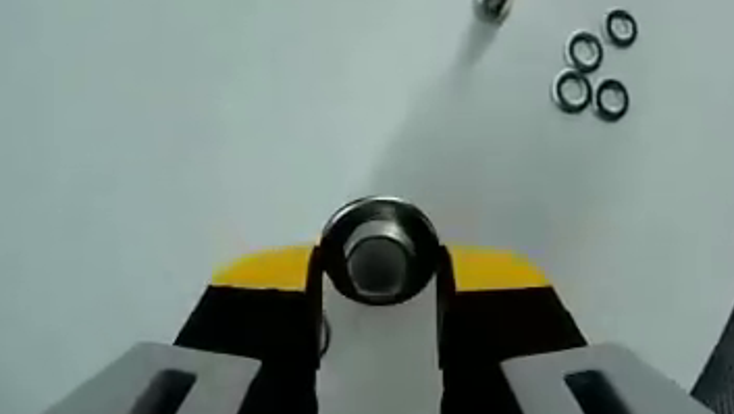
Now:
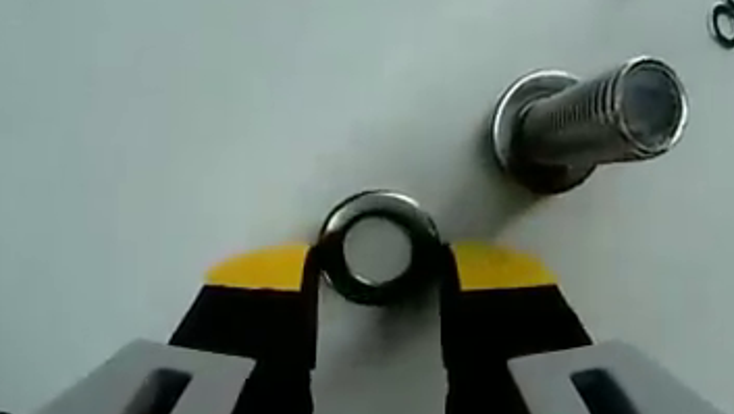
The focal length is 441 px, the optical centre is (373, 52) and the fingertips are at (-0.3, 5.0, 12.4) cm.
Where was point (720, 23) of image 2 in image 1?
[566, 92]
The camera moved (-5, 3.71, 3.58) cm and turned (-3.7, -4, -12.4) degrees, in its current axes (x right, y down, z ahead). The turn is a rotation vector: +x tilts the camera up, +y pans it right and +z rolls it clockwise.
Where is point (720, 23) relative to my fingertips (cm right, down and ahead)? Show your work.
In image 1: (566, 92)
Lens distortion: too large to triangulate
Depth by eye ≈ 14.3 cm
Right of the camera ≈ 14.7 cm
Down from the camera ≈ -1.2 cm
Offset = (right, down, depth) − fingertips = (14.7, -1.2, 14.3) − (-0.3, 5.0, 12.4) = (15.0, -6.2, 1.9) cm
Between the fingers? no
